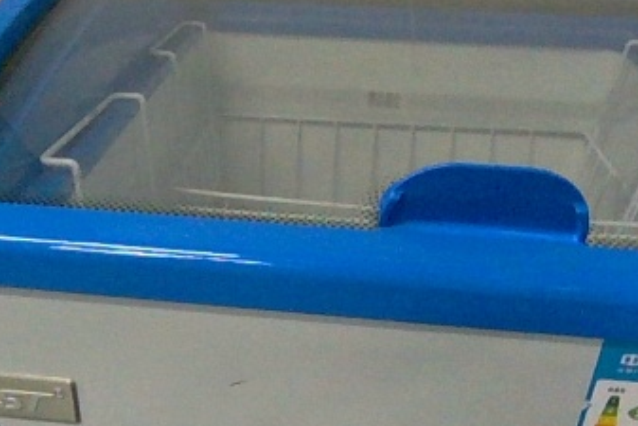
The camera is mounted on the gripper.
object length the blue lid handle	2.9 inches
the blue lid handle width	1.0 inches
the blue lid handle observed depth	11.1 inches
